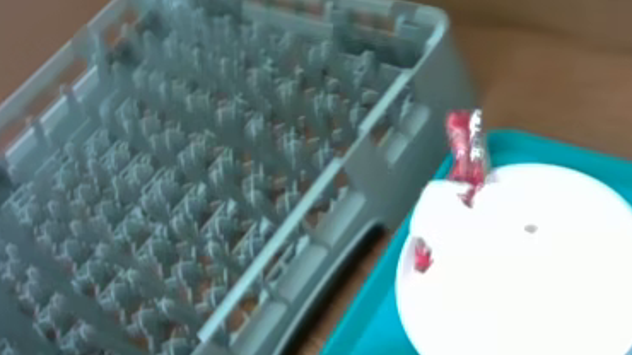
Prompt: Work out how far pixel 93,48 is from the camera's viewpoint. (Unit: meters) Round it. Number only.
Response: 0.75

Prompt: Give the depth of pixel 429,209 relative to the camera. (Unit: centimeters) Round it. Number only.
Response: 42

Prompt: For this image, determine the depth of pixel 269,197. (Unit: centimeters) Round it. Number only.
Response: 57

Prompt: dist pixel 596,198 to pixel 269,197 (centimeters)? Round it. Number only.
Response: 31

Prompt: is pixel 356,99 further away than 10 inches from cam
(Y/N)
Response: Y

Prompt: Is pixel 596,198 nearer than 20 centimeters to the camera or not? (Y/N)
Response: N

